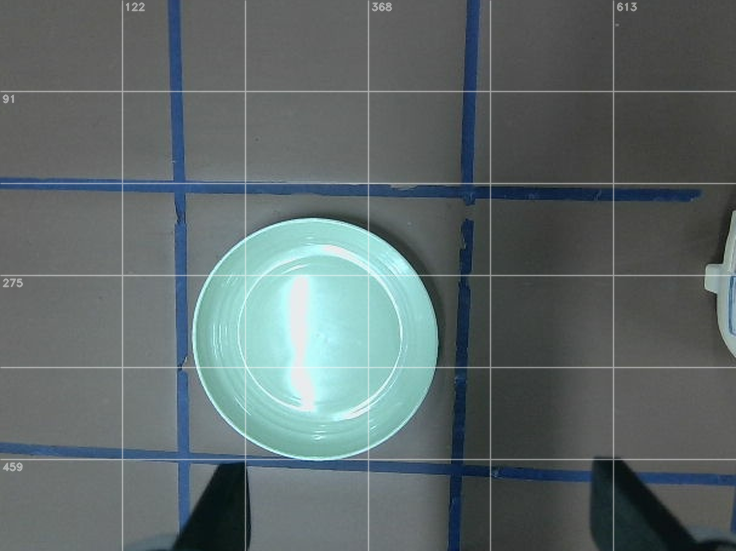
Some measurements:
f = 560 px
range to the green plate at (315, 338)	47.9 cm
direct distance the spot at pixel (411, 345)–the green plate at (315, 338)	8.2 cm
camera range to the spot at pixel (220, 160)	46.9 cm
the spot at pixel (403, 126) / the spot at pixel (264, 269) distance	16.4 cm
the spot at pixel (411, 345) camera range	47.1 cm
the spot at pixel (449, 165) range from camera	45.7 cm
